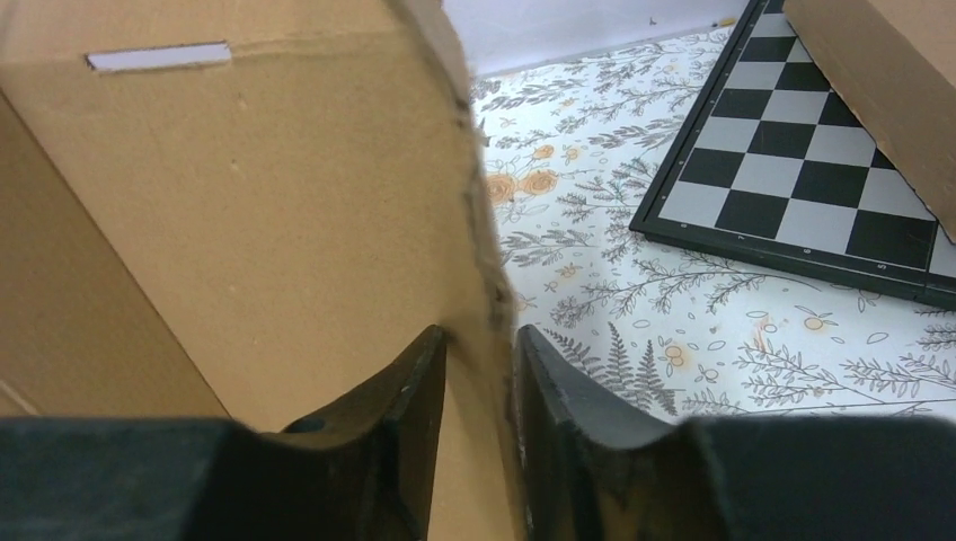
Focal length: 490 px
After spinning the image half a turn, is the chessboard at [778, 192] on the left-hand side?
yes
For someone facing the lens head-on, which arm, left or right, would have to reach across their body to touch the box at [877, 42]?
right
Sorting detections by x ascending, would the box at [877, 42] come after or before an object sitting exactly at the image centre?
after
